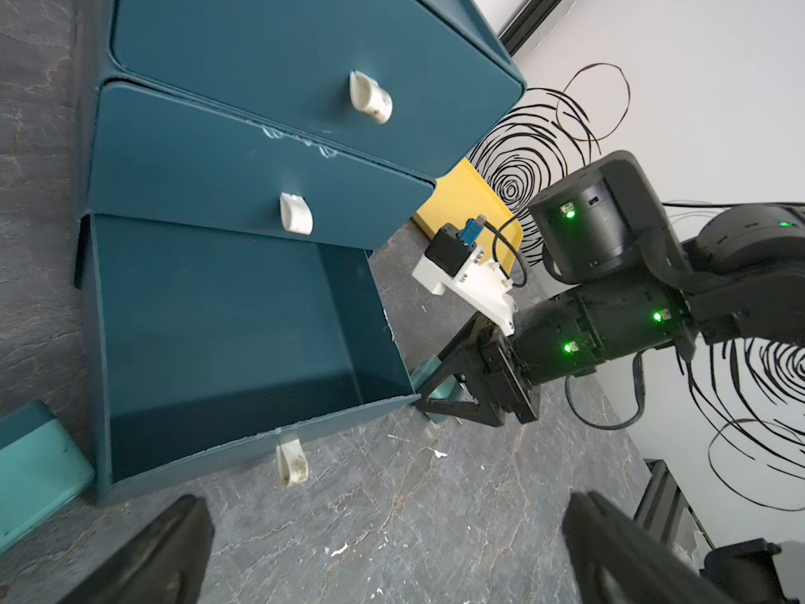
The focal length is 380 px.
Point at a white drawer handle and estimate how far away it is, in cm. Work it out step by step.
Pixel: (370, 98)
Edges: (349, 85), (392, 111)
Apparent size = sqrt((392 - 349)^2 + (111 - 85)^2) = 50 px
Actual size ≈ 2.1 cm
Distance from the camera = focal length * actual size / apparent size = 380 * 2.1 / 50 = 16.0 cm
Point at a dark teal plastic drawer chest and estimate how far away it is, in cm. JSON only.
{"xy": [240, 341], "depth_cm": 28.0}
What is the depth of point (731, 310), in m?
0.213
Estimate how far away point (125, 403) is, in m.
0.219
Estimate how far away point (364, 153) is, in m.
0.210
